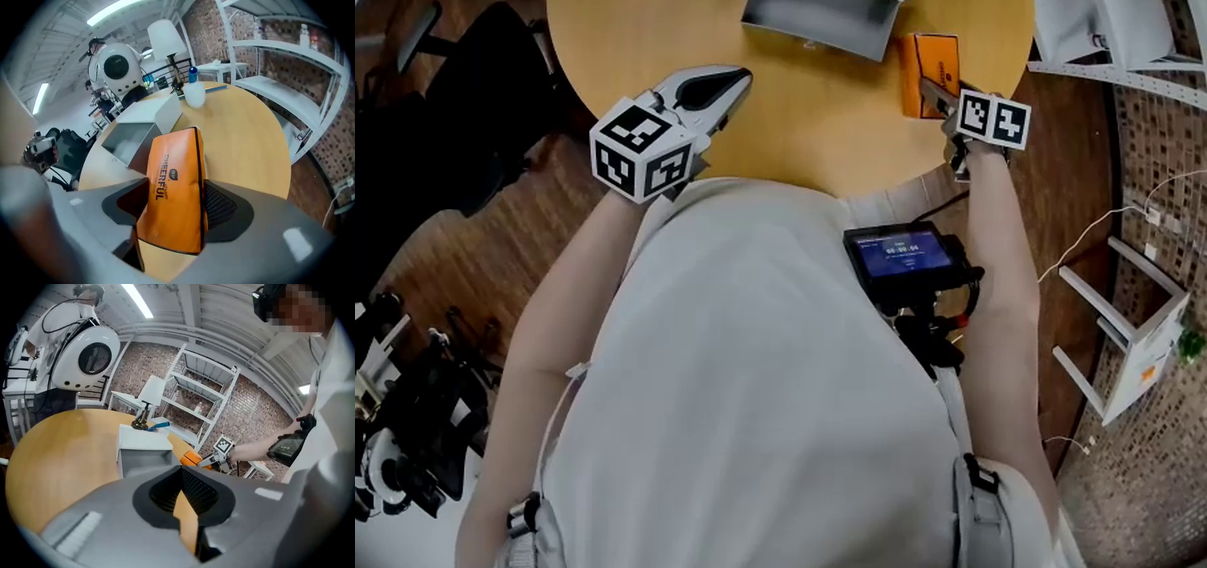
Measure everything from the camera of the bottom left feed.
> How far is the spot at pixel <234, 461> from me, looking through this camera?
31 centimeters
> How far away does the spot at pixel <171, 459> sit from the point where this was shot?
38 centimeters
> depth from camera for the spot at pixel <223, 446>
33 centimeters
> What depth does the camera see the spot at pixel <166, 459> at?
39 centimeters
